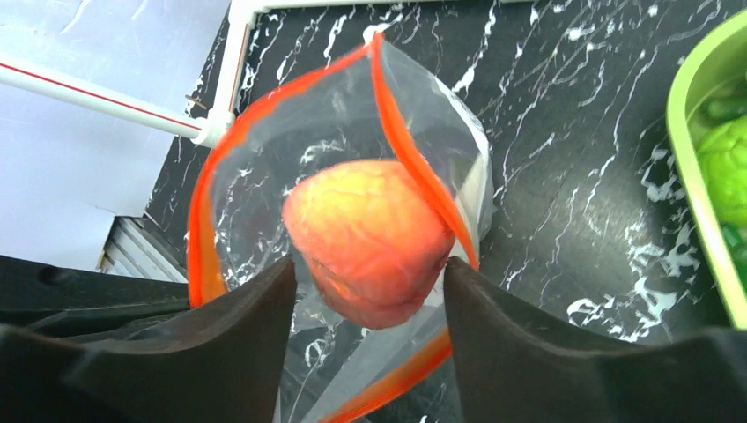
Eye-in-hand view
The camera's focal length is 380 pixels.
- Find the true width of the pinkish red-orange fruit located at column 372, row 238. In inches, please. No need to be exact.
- That'd be about 2 in.
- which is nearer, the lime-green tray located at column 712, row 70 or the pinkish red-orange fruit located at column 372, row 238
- The pinkish red-orange fruit is in front.
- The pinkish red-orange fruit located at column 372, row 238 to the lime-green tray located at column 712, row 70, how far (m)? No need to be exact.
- It comes to 0.26 m.
